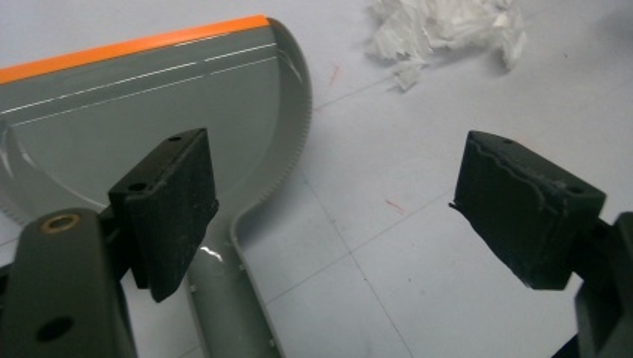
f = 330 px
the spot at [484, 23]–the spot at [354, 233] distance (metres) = 0.19
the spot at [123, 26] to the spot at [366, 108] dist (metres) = 0.18
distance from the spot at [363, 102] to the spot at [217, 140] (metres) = 0.10
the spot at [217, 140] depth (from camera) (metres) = 0.20
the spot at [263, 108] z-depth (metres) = 0.21
